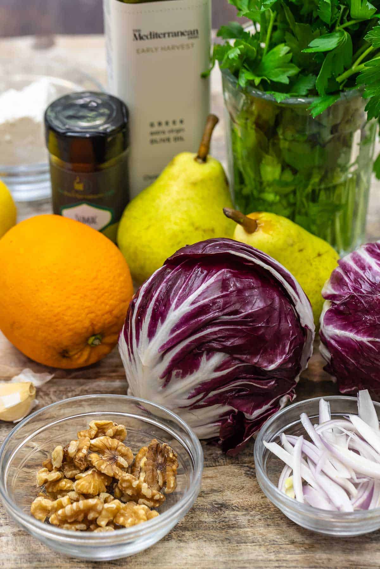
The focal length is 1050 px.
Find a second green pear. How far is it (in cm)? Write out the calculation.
Pixel: (175, 211)
Edges: (129, 264), (216, 119)
Apparent span = sqrt((216 - 129)^2 + (264 - 119)^2) = 169 px
Actual span ≈ 10.4 cm
Distance from the camera = focal length * actual span / apparent span = 1050 * 10.4 / 169 = 64.6 cm
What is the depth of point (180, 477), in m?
0.535
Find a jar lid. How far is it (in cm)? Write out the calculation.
Pixel: (86, 127)
Edges: (45, 130), (127, 126)
Apparent span = sqrt((127 - 45)^2 + (130 - 126)^2) = 82 px
Actual span ≈ 5.0 cm
Distance from the camera = focal length * actual span / apparent span = 1050 * 5.0 / 82 = 64.0 cm
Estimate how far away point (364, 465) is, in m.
0.515
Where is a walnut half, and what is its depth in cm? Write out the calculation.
Pixel: (156, 466)
Edges: (147, 446), (170, 493)
Apparent span = sqrt((170 - 147)^2 + (493 - 446)^2) = 52 px
Actual span ≈ 2.7 cm
Distance from the camera = focal length * actual span / apparent span = 1050 * 2.7 / 52 = 54.5 cm
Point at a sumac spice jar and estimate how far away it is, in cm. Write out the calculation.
Pixel: (88, 158)
Edges: (82, 93), (97, 229)
Apparent span = sqrt((97 - 82)^2 + (229 - 93)^2) = 137 px
Actual span ≈ 8.4 cm
Distance from the camera = focal length * actual span / apparent span = 1050 * 8.4 / 137 = 64.4 cm
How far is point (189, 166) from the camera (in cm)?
64.2
